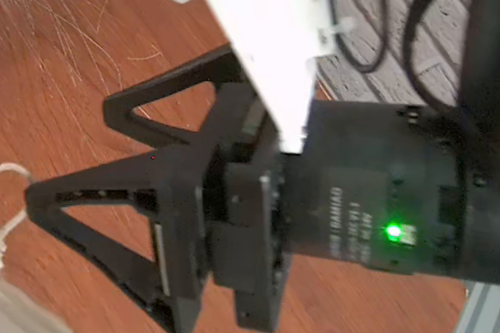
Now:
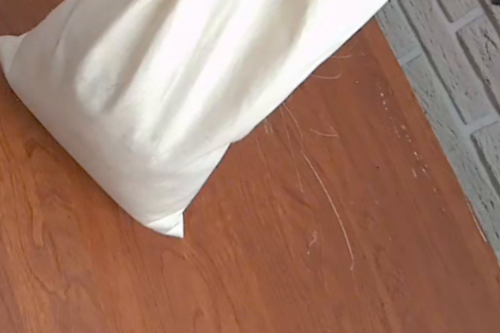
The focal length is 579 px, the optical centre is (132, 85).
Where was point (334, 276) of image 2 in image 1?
hidden
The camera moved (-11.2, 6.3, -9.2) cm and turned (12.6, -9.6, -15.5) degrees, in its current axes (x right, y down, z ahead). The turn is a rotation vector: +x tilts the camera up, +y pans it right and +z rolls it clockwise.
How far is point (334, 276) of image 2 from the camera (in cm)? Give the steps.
Same point in image 1: hidden, so can't triangulate
Depth by eye ≈ 53.2 cm
